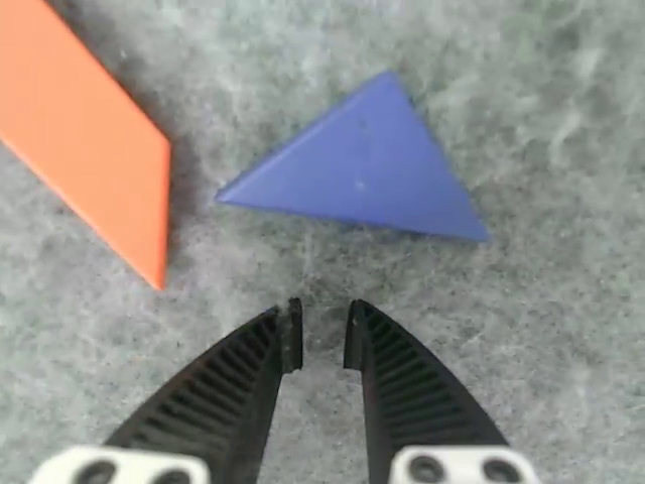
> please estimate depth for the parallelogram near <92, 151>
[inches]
3.9 inches.
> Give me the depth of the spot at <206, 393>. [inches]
3.5 inches.
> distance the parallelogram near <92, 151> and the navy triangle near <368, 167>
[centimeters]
6.0 centimeters.
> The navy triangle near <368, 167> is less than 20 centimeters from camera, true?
Yes.
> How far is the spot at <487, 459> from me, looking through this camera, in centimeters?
7.4 centimeters.
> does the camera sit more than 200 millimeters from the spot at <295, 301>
No.
